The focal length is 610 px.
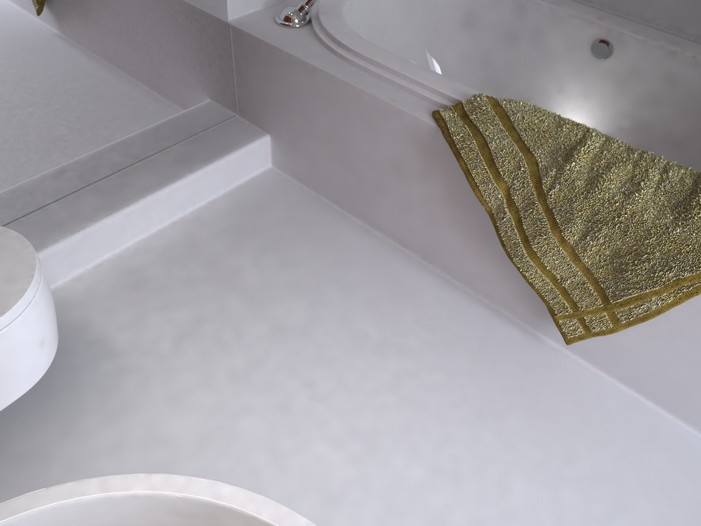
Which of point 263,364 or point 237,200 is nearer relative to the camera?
point 263,364

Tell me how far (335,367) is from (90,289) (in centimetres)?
72

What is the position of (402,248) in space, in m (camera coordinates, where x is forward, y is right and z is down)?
(1.86, 0.16, -0.04)

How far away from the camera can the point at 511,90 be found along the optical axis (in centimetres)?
228

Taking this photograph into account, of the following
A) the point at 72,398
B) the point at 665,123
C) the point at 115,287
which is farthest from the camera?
the point at 665,123

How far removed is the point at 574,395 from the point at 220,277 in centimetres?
100

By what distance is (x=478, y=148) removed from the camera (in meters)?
1.45

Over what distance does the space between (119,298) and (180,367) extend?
11.9 inches

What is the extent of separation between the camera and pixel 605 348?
1.52 m

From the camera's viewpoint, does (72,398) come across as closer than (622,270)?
No

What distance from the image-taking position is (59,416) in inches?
55.1

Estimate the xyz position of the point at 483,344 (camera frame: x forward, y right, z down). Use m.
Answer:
(1.61, 0.35, 0.22)

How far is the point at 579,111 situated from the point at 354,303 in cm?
112

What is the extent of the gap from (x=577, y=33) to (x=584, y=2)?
0.21m

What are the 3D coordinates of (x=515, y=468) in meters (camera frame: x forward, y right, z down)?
(1.37, 0.37, 0.46)

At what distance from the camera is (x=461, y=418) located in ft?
4.76

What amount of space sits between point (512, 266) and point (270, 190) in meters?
0.86

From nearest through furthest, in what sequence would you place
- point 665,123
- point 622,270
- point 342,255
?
1. point 622,270
2. point 342,255
3. point 665,123

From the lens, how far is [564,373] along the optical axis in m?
1.56

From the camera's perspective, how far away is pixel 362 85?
1.65 metres

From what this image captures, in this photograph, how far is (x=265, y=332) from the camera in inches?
63.1

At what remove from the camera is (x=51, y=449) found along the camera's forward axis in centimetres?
134
